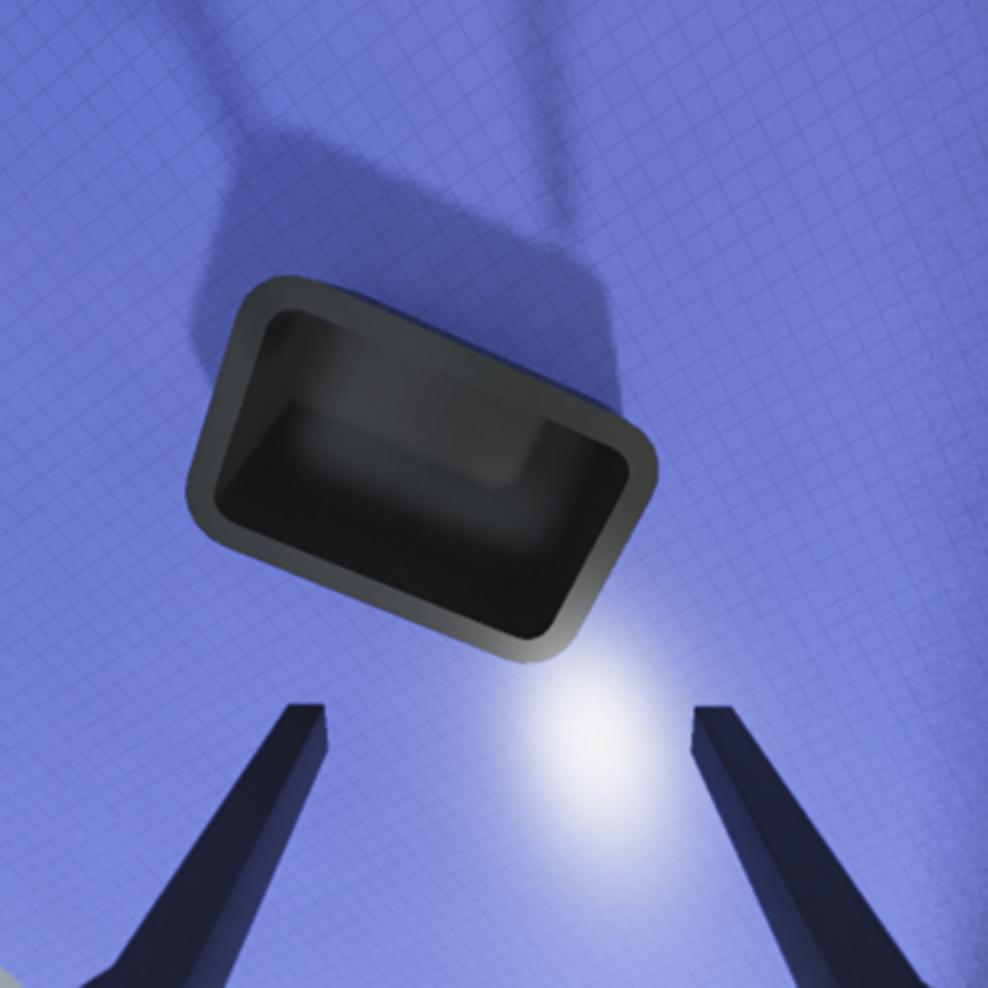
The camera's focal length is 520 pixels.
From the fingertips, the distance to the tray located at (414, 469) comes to 94 millimeters.
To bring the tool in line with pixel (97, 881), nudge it left.
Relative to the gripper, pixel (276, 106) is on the left.
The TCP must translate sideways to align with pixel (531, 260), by 7 millimeters right.
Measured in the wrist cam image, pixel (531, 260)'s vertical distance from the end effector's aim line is 95 millimeters up.
